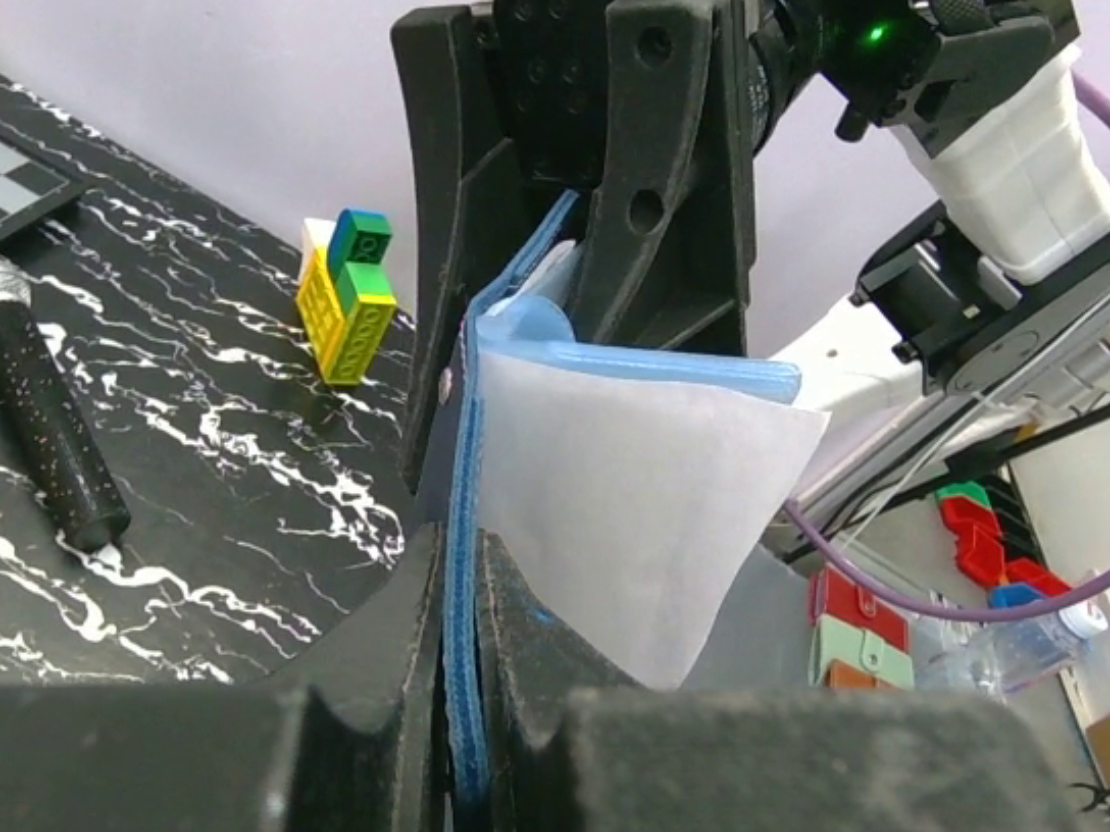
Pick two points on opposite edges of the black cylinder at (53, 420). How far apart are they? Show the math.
Real span ≈ 4.1 cm
Endpoints: (18, 437), (79, 408)
Span in the image = √((79 - 18)² + (437 - 408)²) = 68 px
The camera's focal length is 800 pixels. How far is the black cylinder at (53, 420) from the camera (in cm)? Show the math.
Distance from the camera = focal length · real span / span in the image = 800 · 4.1 / 68 = 48.2 cm
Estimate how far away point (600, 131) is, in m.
0.198
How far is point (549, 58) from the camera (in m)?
0.193
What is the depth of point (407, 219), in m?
0.763
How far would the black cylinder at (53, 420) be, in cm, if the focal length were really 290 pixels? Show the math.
Distance from the camera = focal length · real span / span in the image = 290 · 4.1 / 68 = 17.5 cm
